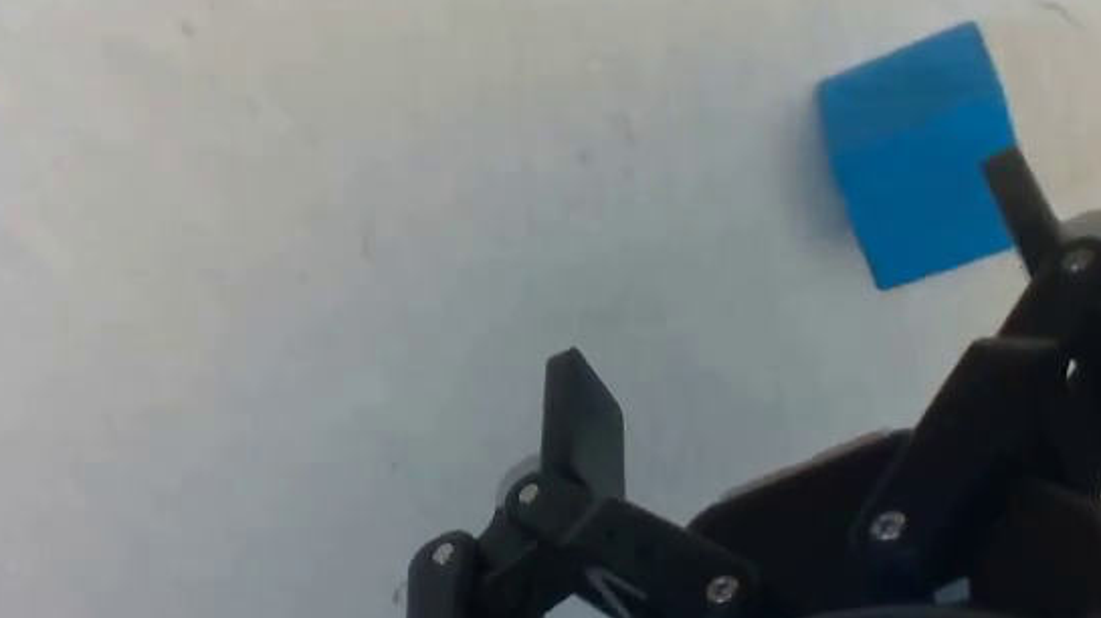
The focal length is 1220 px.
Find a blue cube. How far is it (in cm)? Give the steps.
Position in the image: (916, 154)
Opposite edges: (889, 53), (962, 263)
Size in pixels = sqrt((962 - 889)**2 + (263 - 53)**2) = 222 px
Physical size ~ 6.7 cm
Depth = focal length * physical size / size in pixels = 1220 * 6.7 / 222 = 36.8 cm
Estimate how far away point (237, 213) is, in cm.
41.5
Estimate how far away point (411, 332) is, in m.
0.443
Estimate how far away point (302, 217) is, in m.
0.415
